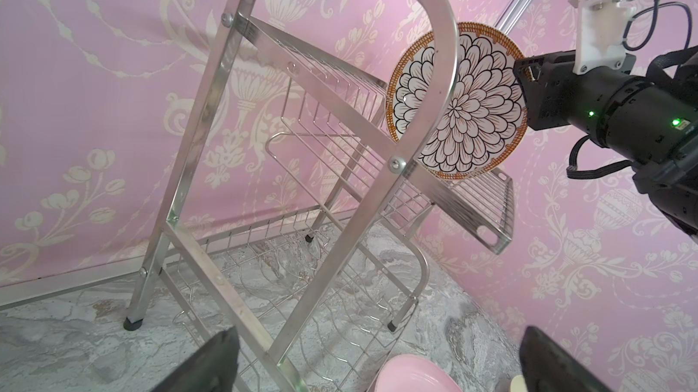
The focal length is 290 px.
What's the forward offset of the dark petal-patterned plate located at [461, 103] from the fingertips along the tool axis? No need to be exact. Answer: 37 cm.
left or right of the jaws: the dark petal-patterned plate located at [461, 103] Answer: Right.
